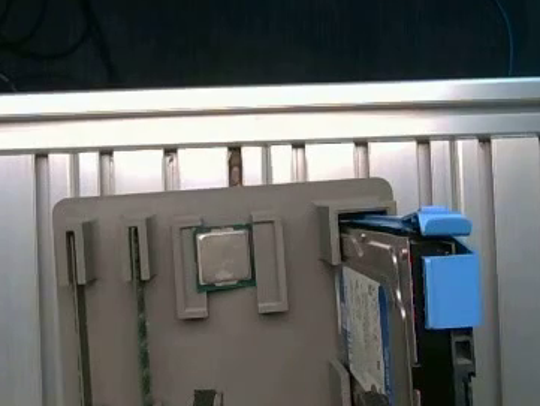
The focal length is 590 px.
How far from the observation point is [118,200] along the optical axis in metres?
0.36

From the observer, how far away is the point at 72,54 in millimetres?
1169

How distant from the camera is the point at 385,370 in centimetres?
25.8

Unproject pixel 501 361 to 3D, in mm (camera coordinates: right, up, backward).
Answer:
(147, -100, -379)

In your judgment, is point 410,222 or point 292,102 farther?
point 292,102

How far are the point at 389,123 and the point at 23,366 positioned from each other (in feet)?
0.89

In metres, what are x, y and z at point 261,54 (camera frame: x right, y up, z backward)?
(-0.018, 0.300, -1.190)

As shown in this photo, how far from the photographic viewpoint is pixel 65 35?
116.9 centimetres

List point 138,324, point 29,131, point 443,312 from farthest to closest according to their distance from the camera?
point 29,131
point 138,324
point 443,312

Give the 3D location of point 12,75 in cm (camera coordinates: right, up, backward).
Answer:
(-51.6, 25.5, -116.4)

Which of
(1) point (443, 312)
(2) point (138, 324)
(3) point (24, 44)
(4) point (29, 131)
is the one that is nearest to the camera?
(1) point (443, 312)

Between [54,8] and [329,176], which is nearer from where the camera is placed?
[329,176]

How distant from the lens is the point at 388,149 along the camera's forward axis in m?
0.38

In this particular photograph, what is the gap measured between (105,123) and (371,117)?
16.7 centimetres

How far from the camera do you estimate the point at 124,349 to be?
1.166 feet

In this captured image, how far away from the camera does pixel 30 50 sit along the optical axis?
1.17 m

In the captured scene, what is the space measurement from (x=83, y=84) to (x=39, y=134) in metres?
0.86

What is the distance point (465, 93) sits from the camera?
37.7cm

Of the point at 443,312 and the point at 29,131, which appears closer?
the point at 443,312

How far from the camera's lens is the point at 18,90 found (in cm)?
116.4

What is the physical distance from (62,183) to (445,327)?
0.814 ft

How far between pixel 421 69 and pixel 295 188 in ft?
3.07

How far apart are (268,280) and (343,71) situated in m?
0.92
